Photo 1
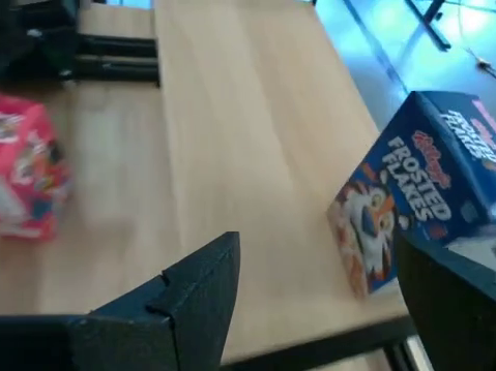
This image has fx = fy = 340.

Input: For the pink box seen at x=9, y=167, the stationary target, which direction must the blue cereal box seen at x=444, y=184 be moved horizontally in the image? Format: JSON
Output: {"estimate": "left"}
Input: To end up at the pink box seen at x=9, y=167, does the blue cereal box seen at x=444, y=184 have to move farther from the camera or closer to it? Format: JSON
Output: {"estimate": "farther"}
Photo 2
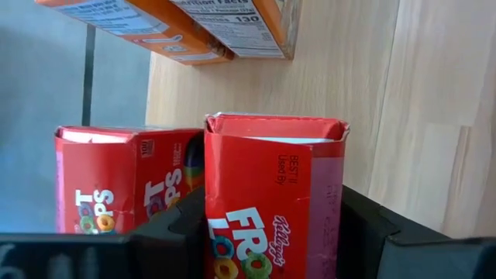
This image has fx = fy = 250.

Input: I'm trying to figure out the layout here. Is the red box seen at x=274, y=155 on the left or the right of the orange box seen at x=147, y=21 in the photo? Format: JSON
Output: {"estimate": "right"}
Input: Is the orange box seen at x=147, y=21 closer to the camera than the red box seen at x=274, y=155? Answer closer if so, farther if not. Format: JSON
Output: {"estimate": "farther"}
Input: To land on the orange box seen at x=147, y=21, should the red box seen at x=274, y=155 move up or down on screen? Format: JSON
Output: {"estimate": "up"}
